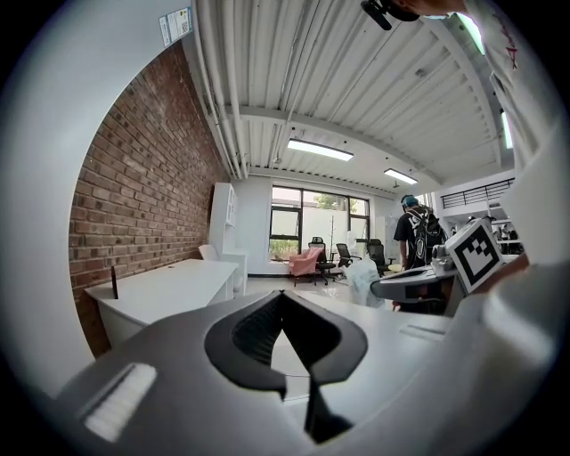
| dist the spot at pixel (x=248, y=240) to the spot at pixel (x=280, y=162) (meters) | 2.02 |
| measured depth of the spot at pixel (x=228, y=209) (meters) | 2.18 |
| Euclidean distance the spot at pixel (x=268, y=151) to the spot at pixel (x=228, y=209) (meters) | 1.68 |
